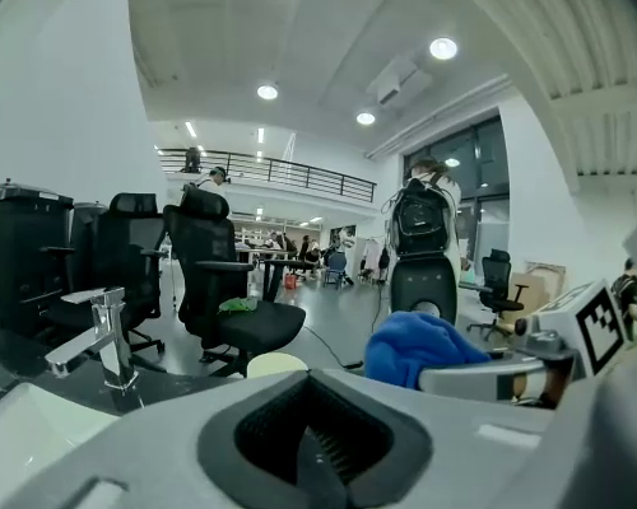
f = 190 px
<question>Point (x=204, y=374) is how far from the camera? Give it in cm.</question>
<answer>~89.7cm.</answer>
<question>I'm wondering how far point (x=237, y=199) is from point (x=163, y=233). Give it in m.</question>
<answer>~4.866m.</answer>
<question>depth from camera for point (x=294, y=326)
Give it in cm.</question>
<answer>~85.0cm.</answer>
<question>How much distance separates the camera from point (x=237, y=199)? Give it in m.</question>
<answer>~5.486m.</answer>
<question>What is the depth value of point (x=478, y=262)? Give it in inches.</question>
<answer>~151.1in.</answer>
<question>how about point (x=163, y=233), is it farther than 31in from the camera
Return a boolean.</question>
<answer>True</answer>
